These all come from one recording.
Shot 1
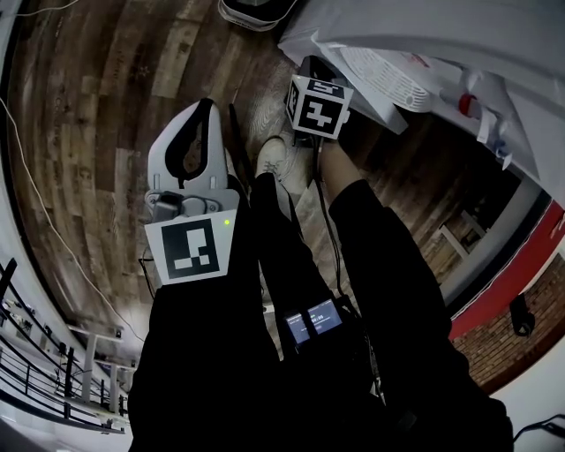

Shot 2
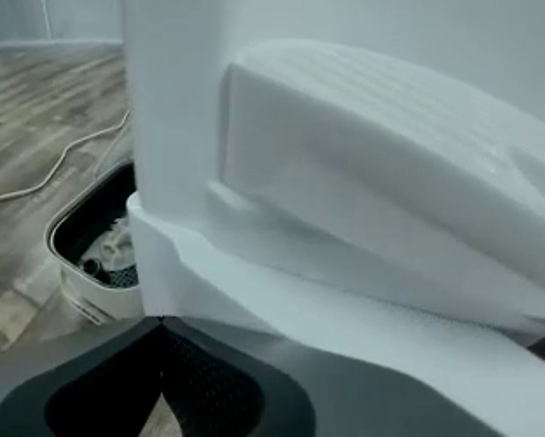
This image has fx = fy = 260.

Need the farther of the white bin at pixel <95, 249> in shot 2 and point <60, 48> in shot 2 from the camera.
Point <60, 48> in shot 2, by depth.
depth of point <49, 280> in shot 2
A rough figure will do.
Depth: 380 millimetres.
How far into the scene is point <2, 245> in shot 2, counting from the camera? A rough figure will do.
Approximately 372 millimetres.
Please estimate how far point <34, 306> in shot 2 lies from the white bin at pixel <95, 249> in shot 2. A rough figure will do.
Approximately 210 millimetres.
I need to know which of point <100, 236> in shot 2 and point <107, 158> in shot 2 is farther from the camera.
Point <107, 158> in shot 2 is further.
